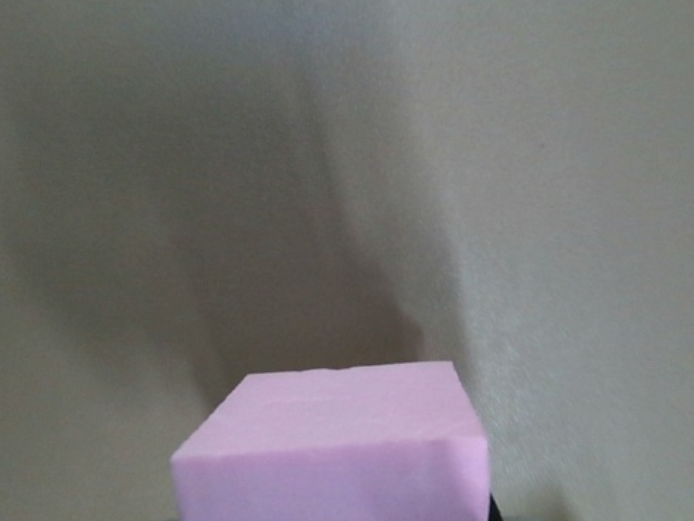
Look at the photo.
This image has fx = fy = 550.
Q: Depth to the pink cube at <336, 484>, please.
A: Approx. 10.1 centimeters.
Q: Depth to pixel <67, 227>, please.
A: Approx. 19.4 centimeters.
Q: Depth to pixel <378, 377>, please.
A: Approx. 15.4 centimeters.
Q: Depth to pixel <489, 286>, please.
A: Approx. 19.0 centimeters.
